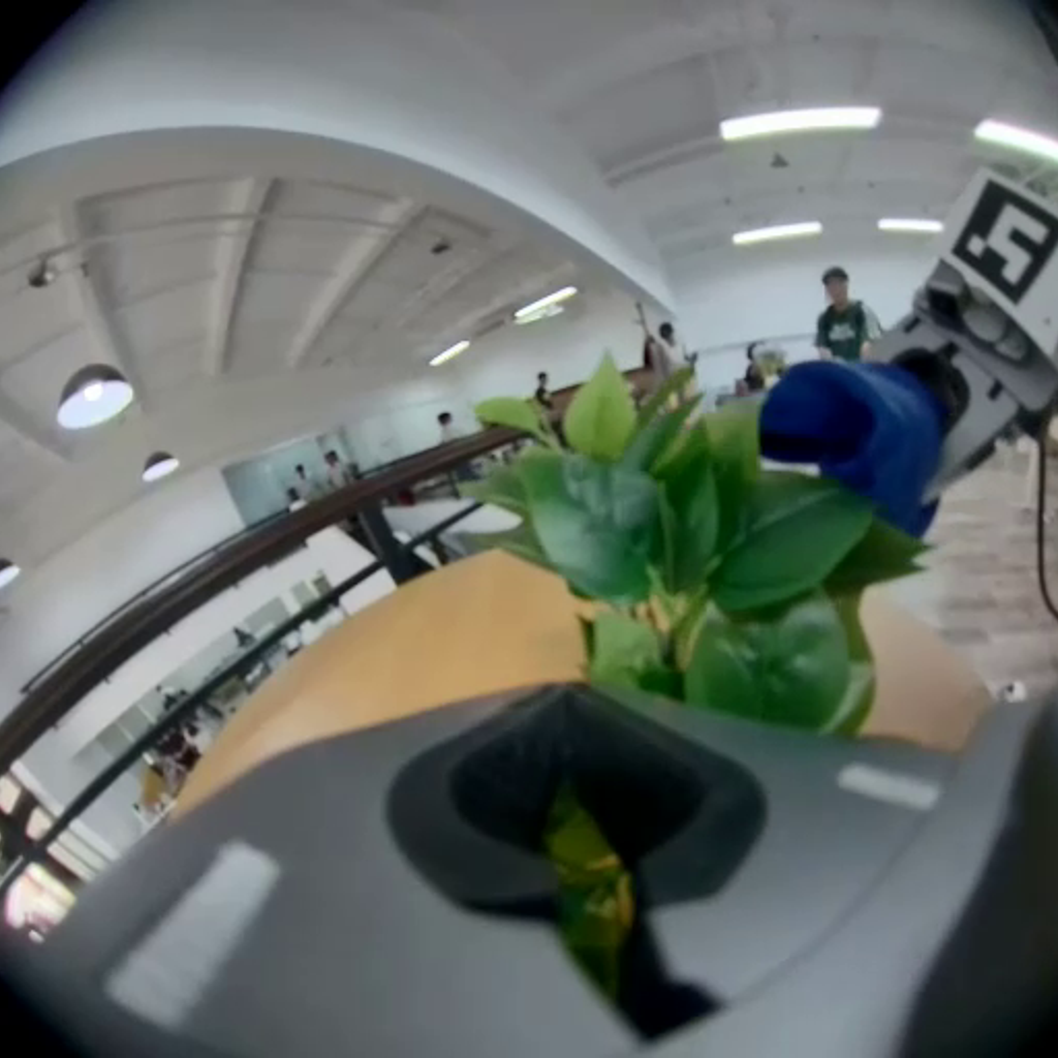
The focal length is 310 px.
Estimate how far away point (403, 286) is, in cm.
285.1
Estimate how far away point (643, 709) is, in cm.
6.4
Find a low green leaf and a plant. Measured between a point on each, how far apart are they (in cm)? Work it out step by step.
Low green leaf: at (592, 513), depth: about 11.6 cm
Plant: at (643, 538), depth: about 11.3 cm
Offset across the image: about 2.1 cm
Depth offset = 11.6 - 11.3 = 0.3 cm
Total distance = sqrt(offset across the image^2 + depth offset^2) = sqrt(2.1^2 + 0.3^2) = 2.1 cm
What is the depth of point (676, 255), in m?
2.829
